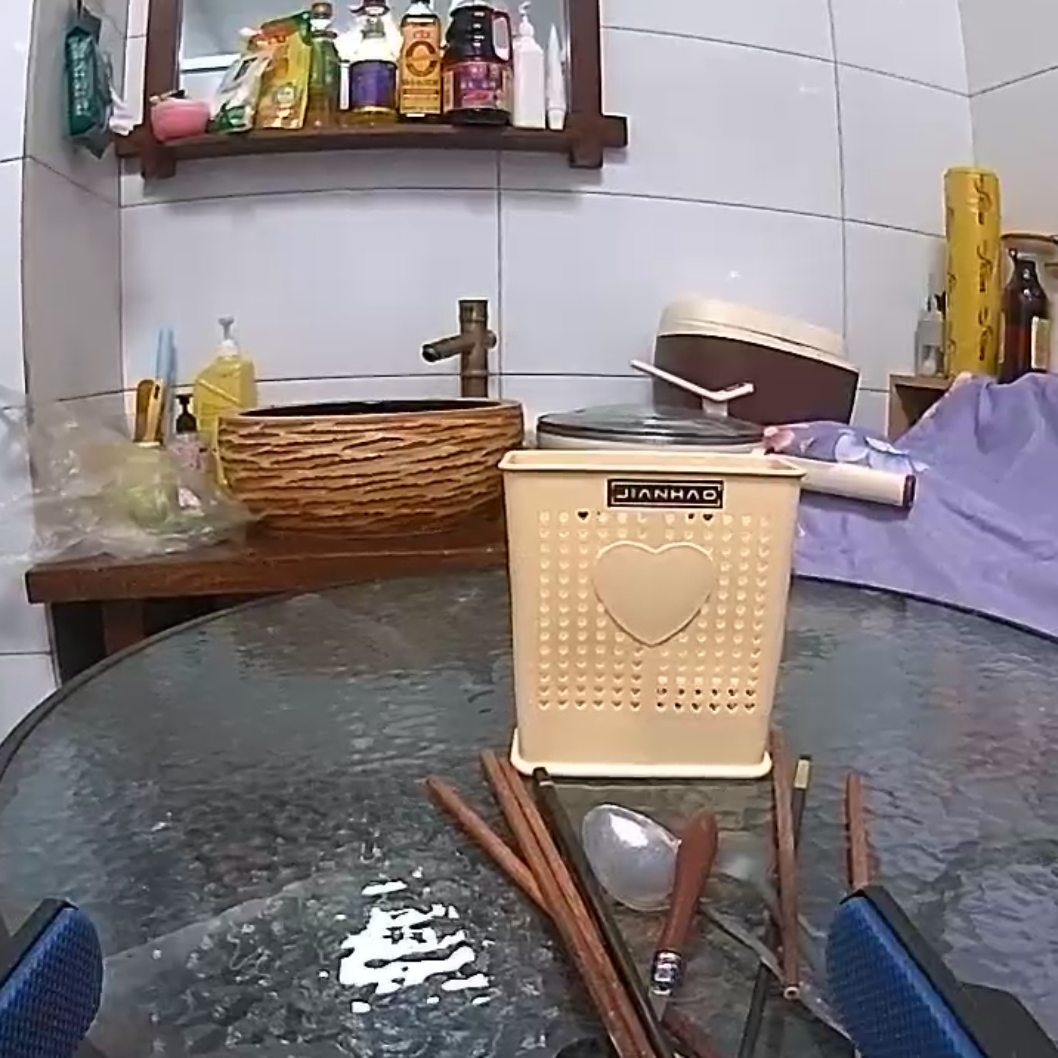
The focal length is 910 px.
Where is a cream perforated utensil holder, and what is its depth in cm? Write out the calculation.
Pixel: (647, 619)
Edges: (512, 613), (785, 613)
Apparent span = 785 − 512 = 273 px
True span ≈ 13.2 cm
Distance = focal length × true span / apparent span = 910 × 13.2 / 273 = 44.0 cm
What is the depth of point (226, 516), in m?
1.025
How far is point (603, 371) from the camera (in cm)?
139.2
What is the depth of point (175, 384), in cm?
131.5
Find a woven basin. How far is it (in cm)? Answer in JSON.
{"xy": [373, 467], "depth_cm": 97.6}
